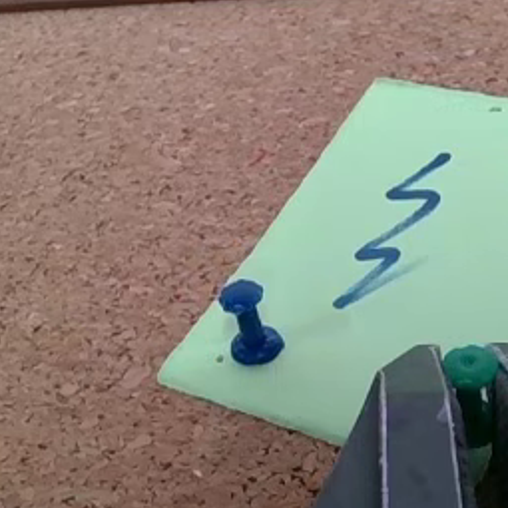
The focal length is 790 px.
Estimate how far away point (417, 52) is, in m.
0.17
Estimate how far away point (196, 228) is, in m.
0.14
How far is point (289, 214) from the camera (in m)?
0.14
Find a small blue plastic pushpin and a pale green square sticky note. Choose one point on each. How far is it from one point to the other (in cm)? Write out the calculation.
Small blue plastic pushpin: at (250, 321), depth: about 11.7 cm
Pale green square sticky note: at (413, 257), depth: about 13.1 cm
Offset across the image: about 2.8 cm
Depth offset = 13.1 - 11.7 = 1.4 cm
Distance = sqrt(offset across the image^2 + depth offset^2) = sqrt(2.8^2 + 1.4^2) = 3.1 cm
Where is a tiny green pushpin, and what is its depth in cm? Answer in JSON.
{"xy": [471, 371], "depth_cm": 9.6}
